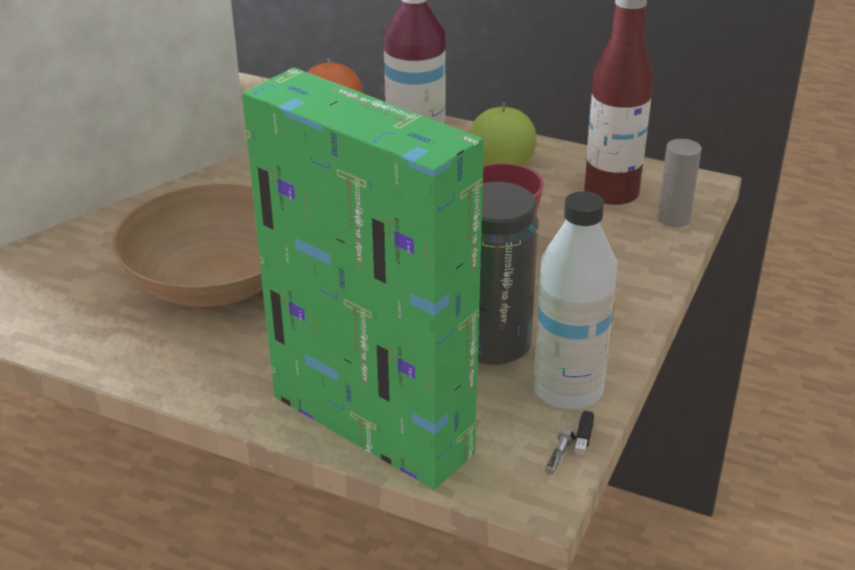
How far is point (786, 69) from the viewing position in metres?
1.52

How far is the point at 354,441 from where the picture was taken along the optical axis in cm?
95.6

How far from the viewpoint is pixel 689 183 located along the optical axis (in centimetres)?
118.9

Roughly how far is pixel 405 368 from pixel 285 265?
0.12m

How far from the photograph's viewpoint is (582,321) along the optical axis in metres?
0.94

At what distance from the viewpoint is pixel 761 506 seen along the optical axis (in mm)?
2021

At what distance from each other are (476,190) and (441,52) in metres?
0.55

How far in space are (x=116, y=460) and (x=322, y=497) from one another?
0.39 meters

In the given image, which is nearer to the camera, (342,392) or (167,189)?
(342,392)

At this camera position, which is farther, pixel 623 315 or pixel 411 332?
pixel 623 315

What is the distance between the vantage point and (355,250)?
0.84 metres

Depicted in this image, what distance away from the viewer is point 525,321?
1.02 meters

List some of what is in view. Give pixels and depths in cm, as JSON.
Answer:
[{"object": "plug", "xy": [584, 432], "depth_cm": 95.1}, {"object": "cylinder", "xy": [679, 183], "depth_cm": 118.8}]

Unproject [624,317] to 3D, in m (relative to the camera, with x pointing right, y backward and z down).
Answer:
(0.183, -1.095, 0.030)

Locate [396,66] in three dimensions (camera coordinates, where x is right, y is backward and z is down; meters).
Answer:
(-0.034, -1.309, -0.243)

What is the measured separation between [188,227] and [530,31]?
67.2 cm

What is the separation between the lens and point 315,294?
0.90 metres

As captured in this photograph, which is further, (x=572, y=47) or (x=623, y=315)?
(x=572, y=47)
